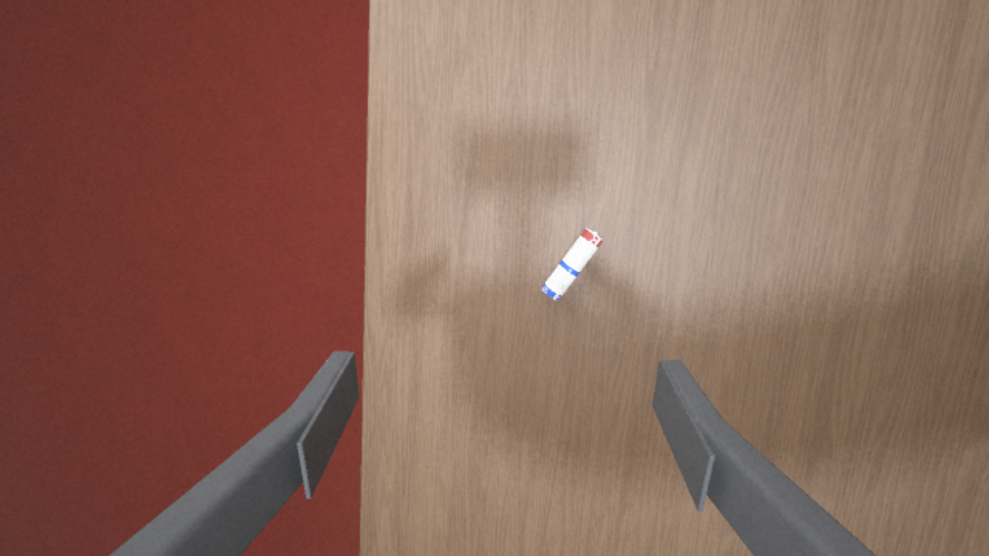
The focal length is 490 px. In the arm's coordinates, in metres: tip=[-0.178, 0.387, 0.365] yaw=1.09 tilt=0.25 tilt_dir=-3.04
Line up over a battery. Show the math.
Battery: at (572, 264)
Spot straight below the gripper: (553, 260)
Offset right in the picture ≈ 0.017 m
Offset up in the picture ≈ -0.002 m
Picture right, in the arm's axes = (cos(yaw), sin(yaw)) = (cos(1.09), sin(1.09)) = (0.462, 0.887)
Picture up, in the arm's axes = (-sin(yaw), cos(yaw)) = (-0.887, 0.462)
Move = offset right × picture right + offset up × picture up = 0.017 × (0.462, 0.887) + (-0.002) × (-0.887, 0.462) = (0.010, 0.014) m
Goal = tip + move = (-0.178, 0.387) + (0.010, 0.014) = (-0.168, 0.401) m
Distance to move = √(0.010² + 0.014²) = 0.017 m
Already lined up (within 0.02 m)? 0.017 < 0.02, so yes
